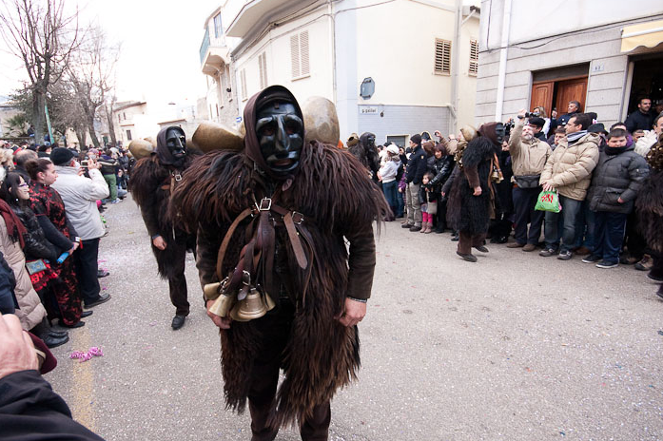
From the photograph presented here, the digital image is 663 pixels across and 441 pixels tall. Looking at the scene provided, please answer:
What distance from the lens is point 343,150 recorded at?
74.9 inches

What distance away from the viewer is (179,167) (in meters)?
3.48

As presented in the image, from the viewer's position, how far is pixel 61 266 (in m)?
3.69

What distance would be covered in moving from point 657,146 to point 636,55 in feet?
19.0

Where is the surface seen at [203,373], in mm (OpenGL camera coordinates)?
(-1073, -1280, -2911)

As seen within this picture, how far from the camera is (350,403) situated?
2567 millimetres

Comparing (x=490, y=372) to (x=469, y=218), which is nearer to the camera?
(x=490, y=372)

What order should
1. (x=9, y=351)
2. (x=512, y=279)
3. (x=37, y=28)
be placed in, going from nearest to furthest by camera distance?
1. (x=9, y=351)
2. (x=512, y=279)
3. (x=37, y=28)

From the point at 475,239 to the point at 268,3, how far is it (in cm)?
1266

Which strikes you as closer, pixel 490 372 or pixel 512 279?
pixel 490 372

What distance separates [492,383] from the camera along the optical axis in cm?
273

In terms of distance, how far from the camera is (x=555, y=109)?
364 inches

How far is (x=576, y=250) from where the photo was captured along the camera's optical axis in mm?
5683

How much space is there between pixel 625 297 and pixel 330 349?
4.08 metres

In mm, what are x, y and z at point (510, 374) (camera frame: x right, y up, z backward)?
(1410, -1222, -2824)

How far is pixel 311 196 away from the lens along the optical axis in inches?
66.4

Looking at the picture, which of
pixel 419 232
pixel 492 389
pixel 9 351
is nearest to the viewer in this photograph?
pixel 9 351

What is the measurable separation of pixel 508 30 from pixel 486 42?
1.98 ft

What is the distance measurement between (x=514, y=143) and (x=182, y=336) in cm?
568

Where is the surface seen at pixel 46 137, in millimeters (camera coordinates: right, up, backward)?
(-13003, 3785, -15721)

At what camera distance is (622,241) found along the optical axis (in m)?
5.11

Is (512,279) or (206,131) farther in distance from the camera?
(512,279)

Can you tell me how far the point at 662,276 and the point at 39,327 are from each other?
710 centimetres
